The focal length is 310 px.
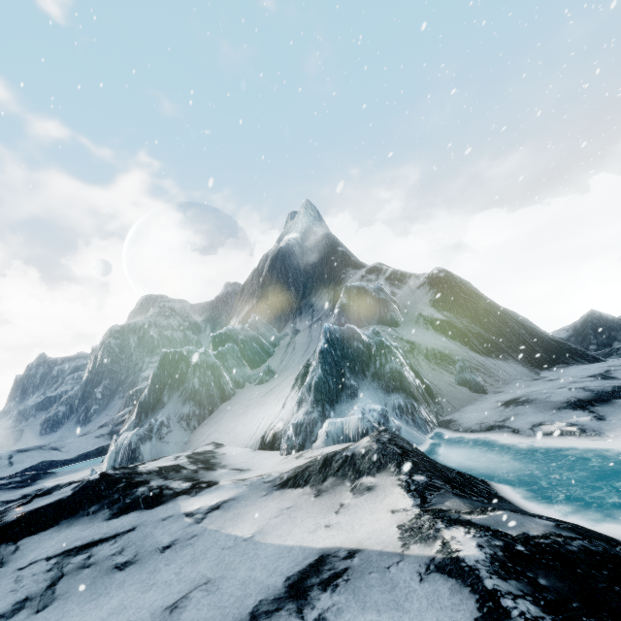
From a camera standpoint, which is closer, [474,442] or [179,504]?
[179,504]

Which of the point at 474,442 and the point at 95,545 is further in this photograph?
the point at 474,442

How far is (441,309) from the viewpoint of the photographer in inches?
1008

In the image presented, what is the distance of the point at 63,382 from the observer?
231 ft

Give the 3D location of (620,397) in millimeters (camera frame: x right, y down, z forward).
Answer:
(10827, 3033, 10844)

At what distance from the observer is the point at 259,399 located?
2138 cm

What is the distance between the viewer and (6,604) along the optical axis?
5520 millimetres

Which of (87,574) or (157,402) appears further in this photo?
(157,402)

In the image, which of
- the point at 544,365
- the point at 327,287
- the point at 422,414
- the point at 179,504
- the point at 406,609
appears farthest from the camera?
the point at 327,287

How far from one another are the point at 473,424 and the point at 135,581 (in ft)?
38.1

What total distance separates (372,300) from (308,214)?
3351cm

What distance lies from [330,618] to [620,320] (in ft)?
133

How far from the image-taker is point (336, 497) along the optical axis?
266 inches

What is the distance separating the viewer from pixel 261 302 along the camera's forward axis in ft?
132

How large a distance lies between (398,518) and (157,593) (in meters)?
4.25

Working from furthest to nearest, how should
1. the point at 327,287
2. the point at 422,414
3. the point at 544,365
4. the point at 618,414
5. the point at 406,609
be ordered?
the point at 327,287, the point at 544,365, the point at 422,414, the point at 618,414, the point at 406,609

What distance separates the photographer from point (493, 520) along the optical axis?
15.3 feet

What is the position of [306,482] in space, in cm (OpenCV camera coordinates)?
(-11, 441, 795)

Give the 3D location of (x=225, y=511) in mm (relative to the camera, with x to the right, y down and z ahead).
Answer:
(-2092, 4962, 7652)

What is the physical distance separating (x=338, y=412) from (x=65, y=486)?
11.1 metres

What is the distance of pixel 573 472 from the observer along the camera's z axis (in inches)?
296

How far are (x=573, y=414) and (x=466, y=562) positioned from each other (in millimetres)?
10020

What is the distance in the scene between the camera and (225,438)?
1778 centimetres
